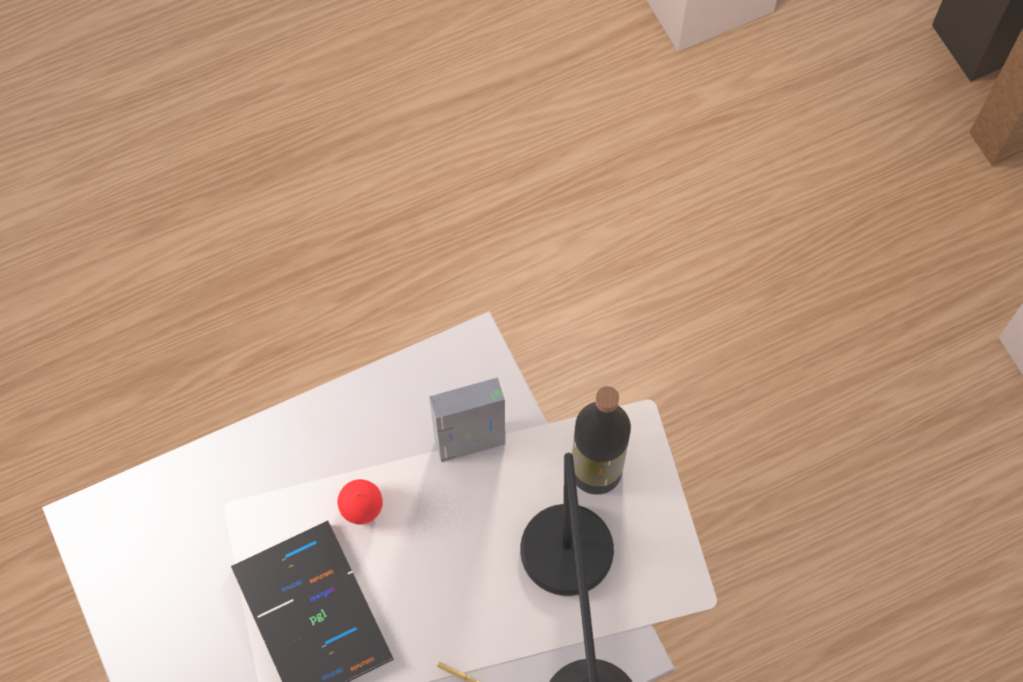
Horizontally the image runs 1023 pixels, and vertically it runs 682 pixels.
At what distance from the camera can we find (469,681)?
7.446ft

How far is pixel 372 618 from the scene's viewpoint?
2291 mm

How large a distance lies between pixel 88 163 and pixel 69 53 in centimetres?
28.0

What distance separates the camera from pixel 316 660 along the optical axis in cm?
226.8

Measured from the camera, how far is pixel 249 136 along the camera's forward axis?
3.499 m

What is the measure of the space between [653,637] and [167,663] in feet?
2.228

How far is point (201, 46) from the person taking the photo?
11.763ft

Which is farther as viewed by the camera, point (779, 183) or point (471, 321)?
point (779, 183)

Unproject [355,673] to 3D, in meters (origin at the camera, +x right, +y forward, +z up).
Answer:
(-0.216, 2.262, -0.459)

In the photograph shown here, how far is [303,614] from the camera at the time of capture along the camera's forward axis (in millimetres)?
2293

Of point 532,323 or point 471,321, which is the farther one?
point 532,323

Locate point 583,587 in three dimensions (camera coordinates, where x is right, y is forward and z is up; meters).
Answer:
(0.089, 2.029, -0.305)

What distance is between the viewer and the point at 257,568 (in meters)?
2.319

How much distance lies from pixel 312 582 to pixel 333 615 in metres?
0.056

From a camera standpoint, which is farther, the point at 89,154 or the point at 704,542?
the point at 89,154

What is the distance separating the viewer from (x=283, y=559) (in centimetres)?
232.4

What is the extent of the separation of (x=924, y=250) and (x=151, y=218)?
1609 millimetres
